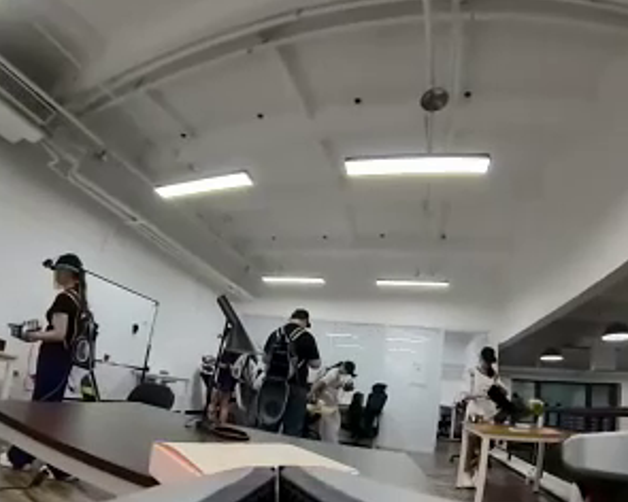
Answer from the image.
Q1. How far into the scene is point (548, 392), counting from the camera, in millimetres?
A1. Approximately 6407 millimetres.

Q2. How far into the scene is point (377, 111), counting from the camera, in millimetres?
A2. Approximately 3310 millimetres.

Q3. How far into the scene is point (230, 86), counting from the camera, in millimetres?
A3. Approximately 3136 millimetres.

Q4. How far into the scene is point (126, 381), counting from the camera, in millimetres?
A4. Approximately 3892 millimetres.

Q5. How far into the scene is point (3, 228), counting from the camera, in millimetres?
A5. Approximately 2622 millimetres.

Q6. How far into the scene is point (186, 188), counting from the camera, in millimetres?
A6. Approximately 3457 millimetres.

